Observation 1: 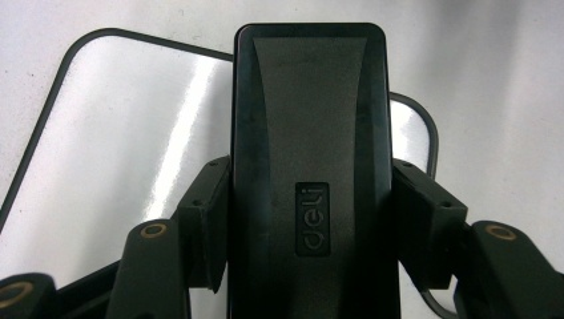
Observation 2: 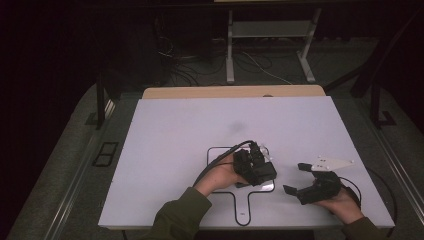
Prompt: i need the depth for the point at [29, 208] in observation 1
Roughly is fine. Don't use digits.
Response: Eleven centimetres

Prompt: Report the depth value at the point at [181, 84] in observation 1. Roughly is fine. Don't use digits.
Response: Twelve centimetres

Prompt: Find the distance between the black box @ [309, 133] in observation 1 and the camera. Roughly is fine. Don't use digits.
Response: Eight centimetres

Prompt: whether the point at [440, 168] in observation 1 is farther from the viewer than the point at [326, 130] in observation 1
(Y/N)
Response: Y

